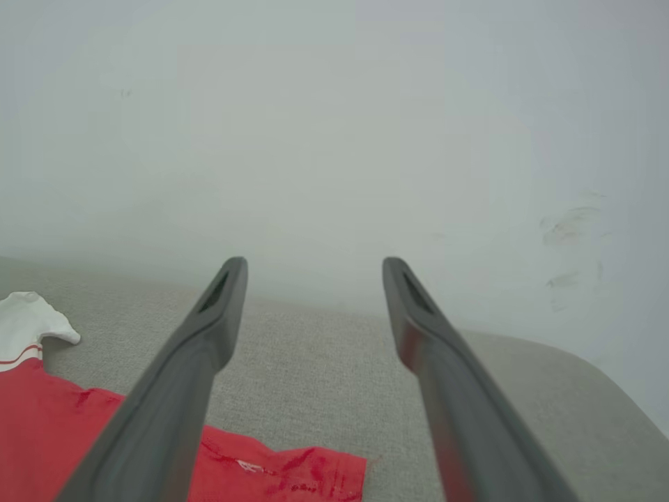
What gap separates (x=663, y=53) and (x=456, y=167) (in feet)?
0.986

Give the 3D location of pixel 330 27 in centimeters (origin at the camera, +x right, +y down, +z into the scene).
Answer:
(-0.6, -32.3, 48.2)

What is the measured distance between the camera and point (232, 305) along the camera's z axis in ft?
0.291

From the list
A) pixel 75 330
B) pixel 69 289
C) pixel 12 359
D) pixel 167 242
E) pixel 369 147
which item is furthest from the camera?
pixel 167 242

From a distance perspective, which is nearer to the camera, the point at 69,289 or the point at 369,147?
the point at 69,289

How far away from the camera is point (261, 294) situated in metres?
0.646

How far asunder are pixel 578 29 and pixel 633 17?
0.229 ft

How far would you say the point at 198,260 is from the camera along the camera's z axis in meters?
0.638

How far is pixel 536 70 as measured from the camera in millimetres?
478

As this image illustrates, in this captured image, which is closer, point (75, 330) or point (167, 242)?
point (75, 330)

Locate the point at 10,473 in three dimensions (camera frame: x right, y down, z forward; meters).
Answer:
(-0.209, 0.144, 0.194)

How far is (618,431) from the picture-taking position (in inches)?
12.63

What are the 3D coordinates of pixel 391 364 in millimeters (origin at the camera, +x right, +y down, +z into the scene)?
(58, 116, 354)

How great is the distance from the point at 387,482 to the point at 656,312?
604 millimetres

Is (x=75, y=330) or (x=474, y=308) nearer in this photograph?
(x=75, y=330)

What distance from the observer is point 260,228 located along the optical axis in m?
0.600

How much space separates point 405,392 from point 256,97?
1.528 ft

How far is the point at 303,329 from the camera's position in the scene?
0.395 meters

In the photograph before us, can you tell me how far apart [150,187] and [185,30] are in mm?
267

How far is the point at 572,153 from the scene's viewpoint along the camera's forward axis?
51.0cm

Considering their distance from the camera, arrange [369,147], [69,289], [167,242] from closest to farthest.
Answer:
1. [69,289]
2. [369,147]
3. [167,242]

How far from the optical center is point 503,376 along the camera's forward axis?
36.8cm

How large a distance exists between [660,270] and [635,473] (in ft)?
1.368
